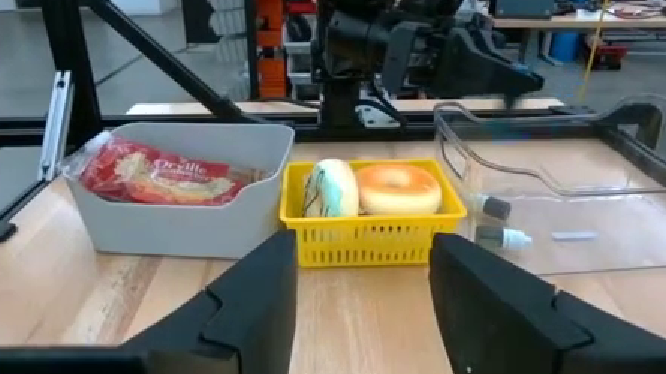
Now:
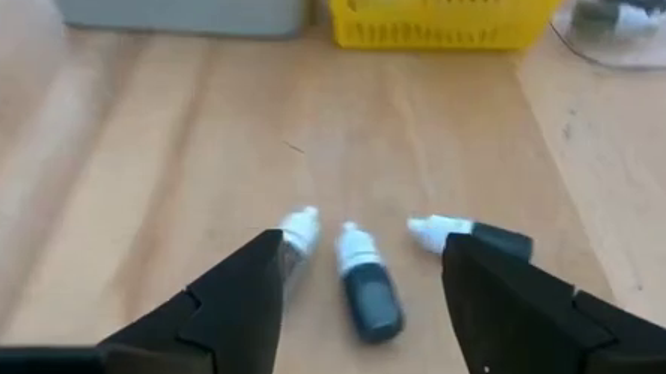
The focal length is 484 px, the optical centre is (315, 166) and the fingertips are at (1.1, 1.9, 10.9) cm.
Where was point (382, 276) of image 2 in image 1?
out of view
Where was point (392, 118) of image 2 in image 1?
[335, 322]
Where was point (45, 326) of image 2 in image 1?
out of view
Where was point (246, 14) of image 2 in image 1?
[231, 244]
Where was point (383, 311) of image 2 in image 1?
out of view
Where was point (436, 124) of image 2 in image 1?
[366, 327]
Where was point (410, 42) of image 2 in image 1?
[349, 262]
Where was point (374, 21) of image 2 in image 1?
[324, 249]
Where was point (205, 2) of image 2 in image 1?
[202, 237]
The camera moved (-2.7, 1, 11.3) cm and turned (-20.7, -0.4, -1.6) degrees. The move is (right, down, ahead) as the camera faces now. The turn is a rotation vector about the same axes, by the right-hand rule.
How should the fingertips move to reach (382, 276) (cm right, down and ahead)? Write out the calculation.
In image 1: out of view, so can't triangulate
Depth ≈ 17.9 cm
Right of the camera = (x − centre x) × depth ÷ focal length = (382 − 315) × 17.9 ÷ 484 = 2.5 cm
Down from the camera = (y − centre y) × depth ÷ focal length = (276 − 166) × 17.9 ÷ 484 = 4.1 cm
Offset = (right, down, depth) − fingertips = (2.5, 4.1, 17.9) − (1.1, 1.9, 10.9) = (1.4, 2.2, 7.0) cm
Between the fingers? no
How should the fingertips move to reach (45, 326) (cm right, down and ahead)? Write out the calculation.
In image 1: out of view, so can't triangulate
Depth ≈ 18.1 cm
Right of the camera ≈ -10.2 cm
Down from the camera ≈ 6.1 cm
Offset = (right, down, depth) − fingertips = (-10.2, 6.1, 18.1) − (1.1, 1.9, 10.9) = (-11.3, 4.2, 7.2) cm
Between the fingers? no
